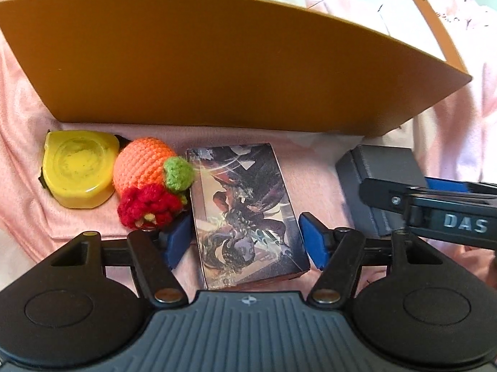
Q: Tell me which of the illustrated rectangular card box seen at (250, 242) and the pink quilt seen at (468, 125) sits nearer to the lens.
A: the illustrated rectangular card box
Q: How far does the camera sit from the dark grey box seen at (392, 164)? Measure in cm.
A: 19.1cm
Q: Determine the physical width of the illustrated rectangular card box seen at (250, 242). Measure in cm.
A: 5.8cm
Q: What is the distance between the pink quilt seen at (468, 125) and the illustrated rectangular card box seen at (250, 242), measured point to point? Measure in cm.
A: 23.0cm
